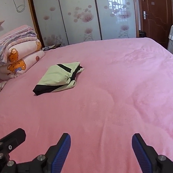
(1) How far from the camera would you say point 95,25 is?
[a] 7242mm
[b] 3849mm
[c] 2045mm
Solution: [c]
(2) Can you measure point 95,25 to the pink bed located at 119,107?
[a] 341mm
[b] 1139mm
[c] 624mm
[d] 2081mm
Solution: [d]
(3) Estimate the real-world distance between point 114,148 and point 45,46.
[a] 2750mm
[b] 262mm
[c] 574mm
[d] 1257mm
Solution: [a]
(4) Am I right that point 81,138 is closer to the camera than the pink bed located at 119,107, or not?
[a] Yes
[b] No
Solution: [a]
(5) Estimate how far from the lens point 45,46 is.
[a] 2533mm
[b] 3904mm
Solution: [a]
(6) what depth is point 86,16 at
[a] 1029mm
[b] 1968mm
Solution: [b]
